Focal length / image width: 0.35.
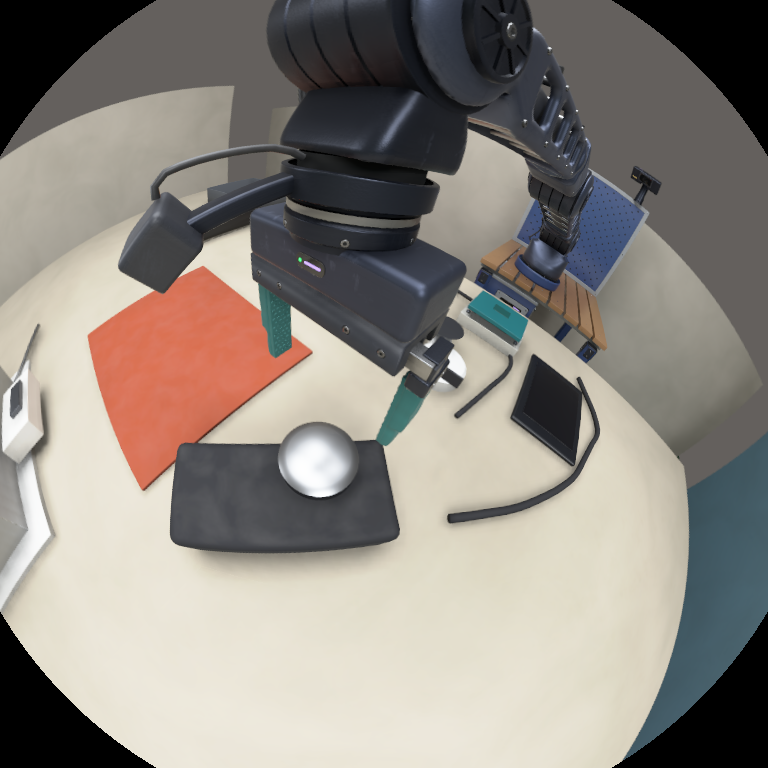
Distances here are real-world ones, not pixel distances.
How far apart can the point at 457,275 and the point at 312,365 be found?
1.382 feet

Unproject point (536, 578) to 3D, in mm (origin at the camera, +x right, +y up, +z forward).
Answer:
(260, -331, 322)

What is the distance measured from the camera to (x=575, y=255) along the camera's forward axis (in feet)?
3.37

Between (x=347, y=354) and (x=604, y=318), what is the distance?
1.77 m

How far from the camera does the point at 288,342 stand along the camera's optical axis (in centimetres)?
22.2

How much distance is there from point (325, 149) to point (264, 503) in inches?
11.79

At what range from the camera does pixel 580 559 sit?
1.140 feet

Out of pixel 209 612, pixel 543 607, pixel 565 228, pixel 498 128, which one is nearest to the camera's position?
pixel 498 128

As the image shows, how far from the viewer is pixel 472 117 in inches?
3.48

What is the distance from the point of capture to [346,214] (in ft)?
0.27

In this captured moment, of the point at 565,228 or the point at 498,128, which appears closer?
the point at 498,128

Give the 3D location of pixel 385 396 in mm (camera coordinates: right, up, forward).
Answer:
(3, -23, 488)

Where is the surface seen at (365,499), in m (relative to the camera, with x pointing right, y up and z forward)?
(-0.021, -0.129, 0.282)

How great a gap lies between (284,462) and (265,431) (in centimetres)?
15.3

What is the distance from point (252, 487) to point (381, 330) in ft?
0.81

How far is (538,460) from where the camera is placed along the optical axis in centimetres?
47.4

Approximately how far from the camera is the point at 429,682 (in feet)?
0.66

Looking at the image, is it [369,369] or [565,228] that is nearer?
[369,369]

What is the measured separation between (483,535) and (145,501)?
531mm

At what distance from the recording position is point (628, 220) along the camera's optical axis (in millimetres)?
731

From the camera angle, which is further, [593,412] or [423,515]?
[593,412]

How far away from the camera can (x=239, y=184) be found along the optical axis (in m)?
1.05

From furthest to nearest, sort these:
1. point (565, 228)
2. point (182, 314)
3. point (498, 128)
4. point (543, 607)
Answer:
point (565, 228) → point (182, 314) → point (543, 607) → point (498, 128)
